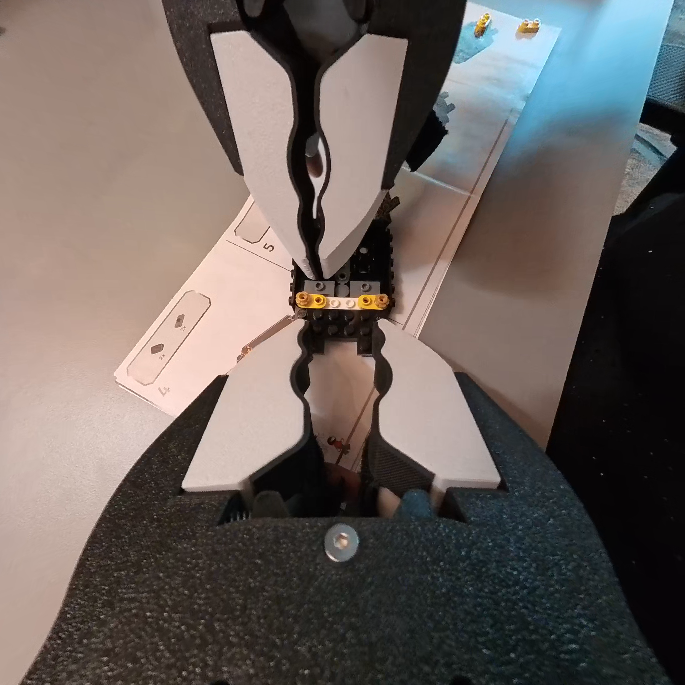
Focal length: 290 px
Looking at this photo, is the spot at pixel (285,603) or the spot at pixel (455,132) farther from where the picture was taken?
The spot at pixel (455,132)
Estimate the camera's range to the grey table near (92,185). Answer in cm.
18.2 cm
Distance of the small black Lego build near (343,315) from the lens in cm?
15.0 cm
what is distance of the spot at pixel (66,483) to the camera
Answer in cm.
13.1 cm
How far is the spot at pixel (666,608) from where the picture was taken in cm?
11.3 cm
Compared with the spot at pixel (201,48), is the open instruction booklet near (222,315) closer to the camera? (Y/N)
N
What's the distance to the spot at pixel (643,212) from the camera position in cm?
20.0 cm
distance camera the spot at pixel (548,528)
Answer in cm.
5.5 cm
